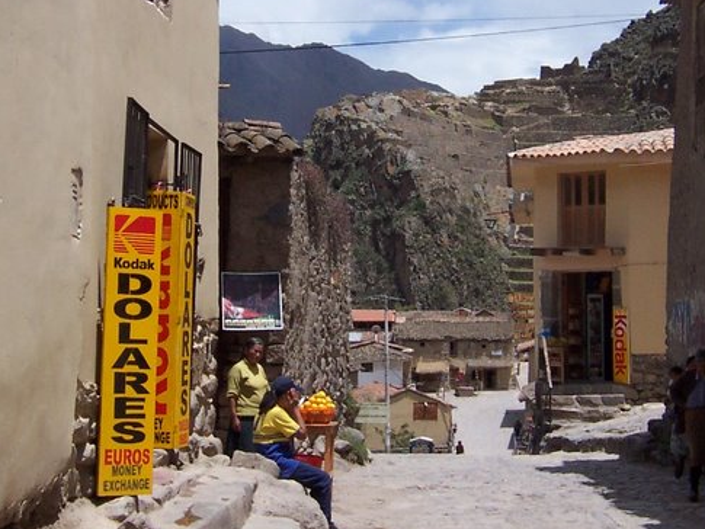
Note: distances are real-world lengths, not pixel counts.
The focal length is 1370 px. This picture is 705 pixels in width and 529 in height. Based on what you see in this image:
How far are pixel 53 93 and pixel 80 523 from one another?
223cm

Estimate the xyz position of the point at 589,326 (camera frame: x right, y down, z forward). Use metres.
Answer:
(5.68, 1.47, 32.96)

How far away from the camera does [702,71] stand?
1603 centimetres

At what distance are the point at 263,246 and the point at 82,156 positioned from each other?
23.9 feet

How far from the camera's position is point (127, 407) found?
802cm

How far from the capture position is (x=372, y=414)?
35.5 m

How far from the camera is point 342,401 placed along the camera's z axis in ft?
65.8

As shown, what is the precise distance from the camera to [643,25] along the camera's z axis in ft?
258

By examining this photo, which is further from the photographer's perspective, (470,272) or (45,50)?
(470,272)

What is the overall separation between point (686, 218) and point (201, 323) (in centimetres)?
776

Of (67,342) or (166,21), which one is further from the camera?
(166,21)

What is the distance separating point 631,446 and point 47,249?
13058 millimetres

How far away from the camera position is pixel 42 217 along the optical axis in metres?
6.55

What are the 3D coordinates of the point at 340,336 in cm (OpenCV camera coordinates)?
(-17, 103, 1977)

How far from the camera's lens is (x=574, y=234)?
32.1 metres

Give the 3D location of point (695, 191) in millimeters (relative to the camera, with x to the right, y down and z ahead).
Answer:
(4098, -879, 16335)

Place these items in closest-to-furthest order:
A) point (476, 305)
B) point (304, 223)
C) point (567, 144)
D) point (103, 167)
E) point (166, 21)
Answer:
1. point (103, 167)
2. point (166, 21)
3. point (304, 223)
4. point (567, 144)
5. point (476, 305)

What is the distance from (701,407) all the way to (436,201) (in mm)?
59468

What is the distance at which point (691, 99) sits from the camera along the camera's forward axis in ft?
54.3

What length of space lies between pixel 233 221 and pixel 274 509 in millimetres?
5893

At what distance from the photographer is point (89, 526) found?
716cm

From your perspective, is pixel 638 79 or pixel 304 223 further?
pixel 638 79

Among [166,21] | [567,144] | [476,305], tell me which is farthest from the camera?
[476,305]
